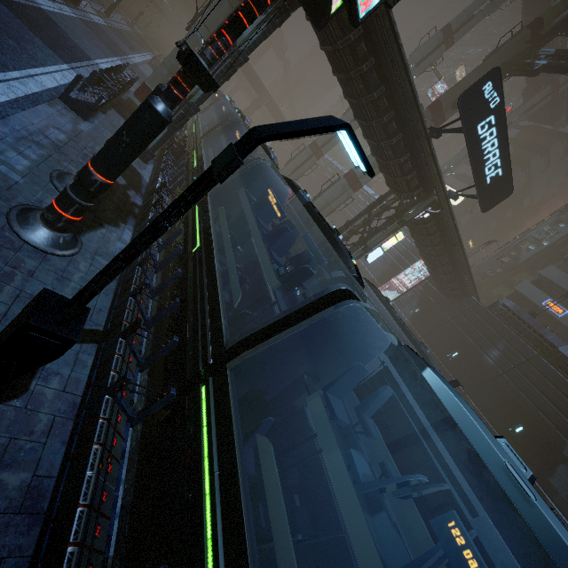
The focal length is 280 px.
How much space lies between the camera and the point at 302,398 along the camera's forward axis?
6.59m

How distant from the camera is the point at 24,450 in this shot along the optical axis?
3.92m

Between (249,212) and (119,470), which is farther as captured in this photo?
(249,212)

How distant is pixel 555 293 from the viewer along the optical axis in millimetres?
31469

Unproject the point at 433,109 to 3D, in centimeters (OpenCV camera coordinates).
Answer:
(1318, -1537, 2503)

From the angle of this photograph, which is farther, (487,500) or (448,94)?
(448,94)

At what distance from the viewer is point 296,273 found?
6.55m

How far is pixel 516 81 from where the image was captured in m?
64.4

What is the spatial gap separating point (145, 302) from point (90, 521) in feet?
15.1

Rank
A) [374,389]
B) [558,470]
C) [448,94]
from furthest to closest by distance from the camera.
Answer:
1. [448,94]
2. [558,470]
3. [374,389]

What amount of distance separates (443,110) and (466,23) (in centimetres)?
1443

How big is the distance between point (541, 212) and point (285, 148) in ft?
183

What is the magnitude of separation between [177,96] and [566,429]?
28038 millimetres

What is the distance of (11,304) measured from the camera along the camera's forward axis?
493 cm

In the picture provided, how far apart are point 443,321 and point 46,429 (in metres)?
29.6

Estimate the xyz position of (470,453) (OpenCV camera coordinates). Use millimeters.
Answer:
(13804, 12558, 20984)

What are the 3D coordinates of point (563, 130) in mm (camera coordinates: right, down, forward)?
(42292, -23331, 43031)

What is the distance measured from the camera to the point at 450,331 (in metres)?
26.4

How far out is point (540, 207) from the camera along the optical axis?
165ft

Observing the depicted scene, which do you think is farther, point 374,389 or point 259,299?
point 374,389

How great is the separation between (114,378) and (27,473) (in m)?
1.49

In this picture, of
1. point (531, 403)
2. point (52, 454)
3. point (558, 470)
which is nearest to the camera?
point (52, 454)

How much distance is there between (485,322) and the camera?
25.2 m
